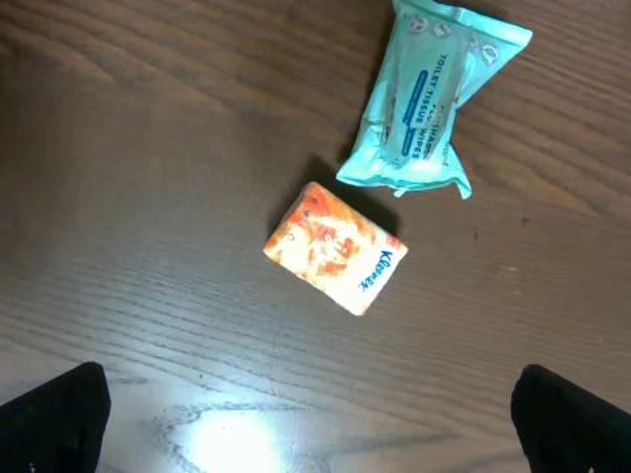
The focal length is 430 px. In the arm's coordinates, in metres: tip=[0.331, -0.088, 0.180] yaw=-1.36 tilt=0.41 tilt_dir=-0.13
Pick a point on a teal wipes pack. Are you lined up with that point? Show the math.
Teal wipes pack: at (452, 46)
Spot straight below the gripper: (265, 269)
Offset right in the picture ≈ 0.103 m
Offset up in the picture ≈ 0.134 m
Picture right, in the arm's axes = (cos(yaw), sin(yaw)) = (cos(-1.36), sin(-1.36)) = (0.209, -0.978)
Picture up, in the arm's axes = (-sin(yaw), cos(yaw)) = (0.978, 0.209)
Move = offset right × picture right + offset up × picture up = 0.103 × (0.209, -0.978) + 0.134 × (0.978, 0.209) = (0.153, -0.073) m
Goal = tip + move = (0.331, -0.088) + (0.153, -0.073) = (0.484, -0.161) m
Distance to move = √(0.153² + (-0.073)²) = 0.170 m
Lined up (within 0.02 m)? 0.170 ≥ 0.02, so no
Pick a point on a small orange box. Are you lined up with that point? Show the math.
Small orange box: at (329, 245)
Spot straight below the gripper: (265, 269)
Offset right in the picture ≈ 0.037 m
Offset up in the picture ≈ 0.019 m
Picture right, in the arm's axes = (cos(yaw), sin(yaw)) = (cos(-1.36), sin(-1.36)) = (0.209, -0.978)
Picture up, in the arm's axes = (-sin(yaw), cos(yaw)) = (0.978, 0.209)
Move = offset right × picture right + offset up × picture up = 0.037 × (0.209, -0.978) + 0.019 × (0.978, 0.209) = (0.026, -0.032) m
Goal = tip + move = (0.331, -0.088) + (0.026, -0.032) = (0.357, -0.120) m
Distance to move = √(0.026² + (-0.032)²) = 0.041 m
Lined up (within 0.02 m)? 0.041 ≥ 0.02, so no
